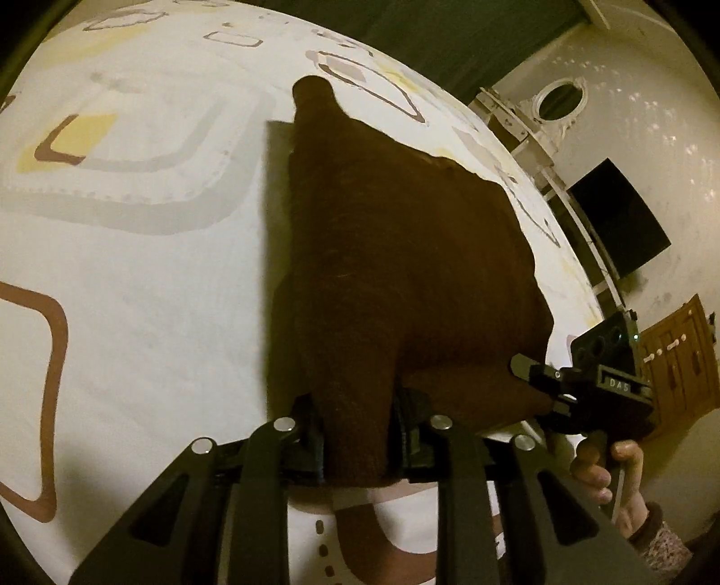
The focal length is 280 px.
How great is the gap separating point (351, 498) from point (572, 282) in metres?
0.65

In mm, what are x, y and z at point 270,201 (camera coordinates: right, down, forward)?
(-55, -60, 153)

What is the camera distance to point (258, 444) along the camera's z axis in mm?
67

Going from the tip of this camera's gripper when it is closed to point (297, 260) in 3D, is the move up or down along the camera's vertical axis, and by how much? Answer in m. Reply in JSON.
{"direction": "up", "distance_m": 0.053}

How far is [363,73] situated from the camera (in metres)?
0.44

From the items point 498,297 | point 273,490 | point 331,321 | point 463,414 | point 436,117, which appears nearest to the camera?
point 273,490

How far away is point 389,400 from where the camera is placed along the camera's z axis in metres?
0.09

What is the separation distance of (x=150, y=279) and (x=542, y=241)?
0.60m

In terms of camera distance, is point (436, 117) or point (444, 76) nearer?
point (436, 117)

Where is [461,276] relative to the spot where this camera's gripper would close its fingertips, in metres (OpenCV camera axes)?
(0.056, -0.049, 0.018)

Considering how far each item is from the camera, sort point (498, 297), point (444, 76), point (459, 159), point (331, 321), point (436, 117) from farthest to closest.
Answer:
point (444, 76), point (436, 117), point (459, 159), point (498, 297), point (331, 321)

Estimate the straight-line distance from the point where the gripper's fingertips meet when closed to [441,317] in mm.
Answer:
48

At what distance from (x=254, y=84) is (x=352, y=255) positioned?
10.25 inches

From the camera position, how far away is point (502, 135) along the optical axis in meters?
1.61

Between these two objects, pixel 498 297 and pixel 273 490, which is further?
pixel 498 297

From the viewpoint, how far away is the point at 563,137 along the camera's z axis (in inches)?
56.01

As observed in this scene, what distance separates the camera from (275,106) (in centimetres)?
20.8

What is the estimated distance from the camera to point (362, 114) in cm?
29.3

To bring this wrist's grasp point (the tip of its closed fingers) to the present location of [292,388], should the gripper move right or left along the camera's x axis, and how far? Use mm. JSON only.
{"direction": "left", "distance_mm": 29}

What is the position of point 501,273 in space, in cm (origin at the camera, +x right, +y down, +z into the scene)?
(9.7, -1.9, 17.4)

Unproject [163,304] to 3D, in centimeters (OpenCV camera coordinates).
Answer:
(-8.5, 0.1, 9.7)

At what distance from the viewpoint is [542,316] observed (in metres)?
0.19

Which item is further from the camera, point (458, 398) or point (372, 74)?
point (372, 74)

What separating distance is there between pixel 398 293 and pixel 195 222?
109 millimetres

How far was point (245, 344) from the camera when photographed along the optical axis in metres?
0.11

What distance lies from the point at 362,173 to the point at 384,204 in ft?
0.08

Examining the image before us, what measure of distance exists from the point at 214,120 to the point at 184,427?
0.21 metres
